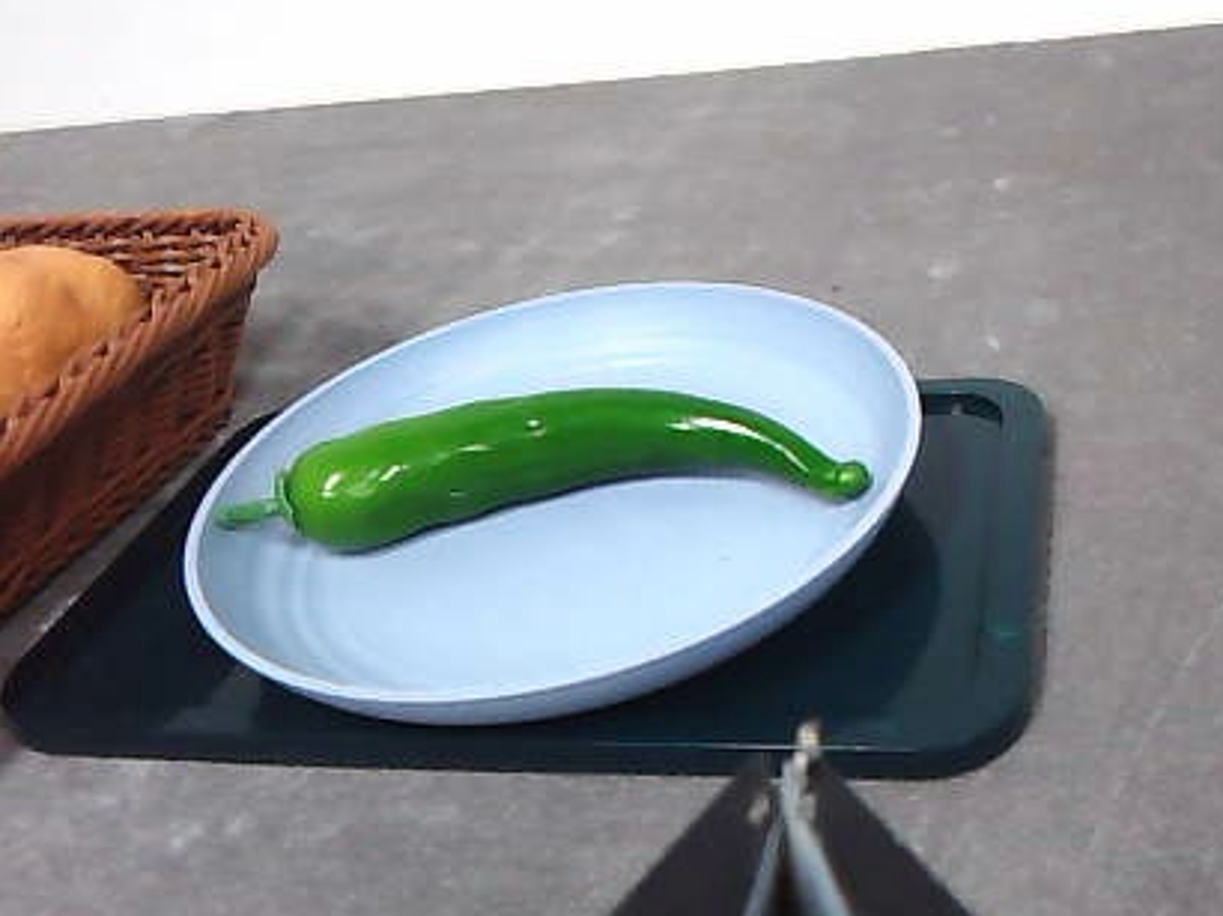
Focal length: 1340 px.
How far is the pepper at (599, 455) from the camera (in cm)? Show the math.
Physical size ~ 14.1 cm
Opposite edges: (276, 489), (795, 435)
Apparent size = sqrt((795 - 276)**2 + (489 - 435)**2) = 522 px
Distance = focal length * physical size / apparent size = 1340 * 14.1 / 522 = 36.2 cm
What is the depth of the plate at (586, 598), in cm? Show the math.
Physical size ~ 18.7 cm
Opposite edges: (204, 623), (914, 386)
Apparent size = sqrt((914 - 204)**2 + (623 - 386)**2) = 749 px
Distance = focal length * physical size / apparent size = 1340 * 18.7 / 749 = 33.5 cm
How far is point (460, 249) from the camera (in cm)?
57.4
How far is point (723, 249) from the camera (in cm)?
53.5
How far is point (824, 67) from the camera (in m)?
0.708
